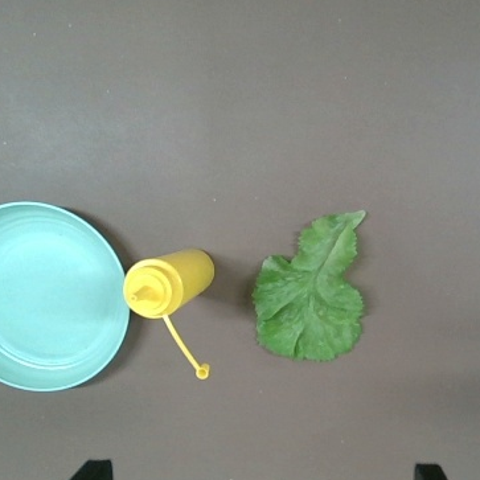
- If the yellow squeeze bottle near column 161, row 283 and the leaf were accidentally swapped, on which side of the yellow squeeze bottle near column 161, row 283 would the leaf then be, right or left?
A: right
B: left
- B
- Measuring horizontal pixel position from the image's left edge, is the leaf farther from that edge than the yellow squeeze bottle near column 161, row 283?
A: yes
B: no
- A
